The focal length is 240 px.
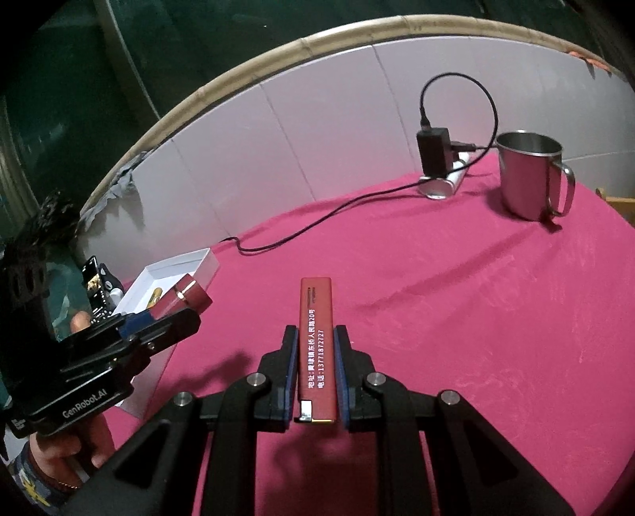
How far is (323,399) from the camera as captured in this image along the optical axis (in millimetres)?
96

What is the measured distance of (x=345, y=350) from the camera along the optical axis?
10.0 cm

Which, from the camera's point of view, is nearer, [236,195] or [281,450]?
[281,450]

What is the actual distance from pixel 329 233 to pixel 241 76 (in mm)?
328

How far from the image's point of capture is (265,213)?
1.506 feet

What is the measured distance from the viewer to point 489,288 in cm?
18.0

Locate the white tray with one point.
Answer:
(175, 274)

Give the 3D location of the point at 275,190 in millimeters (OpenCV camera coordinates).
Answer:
(-72, -142, 429)

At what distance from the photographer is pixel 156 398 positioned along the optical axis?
9.21 inches

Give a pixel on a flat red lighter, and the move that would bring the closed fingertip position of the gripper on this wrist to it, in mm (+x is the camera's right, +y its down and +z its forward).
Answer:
[317,337], offset (0, -2, -13)

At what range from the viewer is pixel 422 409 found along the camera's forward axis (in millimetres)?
67

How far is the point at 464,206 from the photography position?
0.891 ft

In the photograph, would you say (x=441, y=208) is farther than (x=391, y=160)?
No

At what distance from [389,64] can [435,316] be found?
0.379m

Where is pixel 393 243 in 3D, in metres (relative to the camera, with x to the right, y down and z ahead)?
(0.093, -0.029, 0.281)

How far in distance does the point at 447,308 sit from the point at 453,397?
141mm

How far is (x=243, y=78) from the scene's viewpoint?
32.4 centimetres

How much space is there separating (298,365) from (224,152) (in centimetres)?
40.2

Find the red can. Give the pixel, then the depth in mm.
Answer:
(187, 296), 146 mm

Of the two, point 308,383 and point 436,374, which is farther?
point 436,374
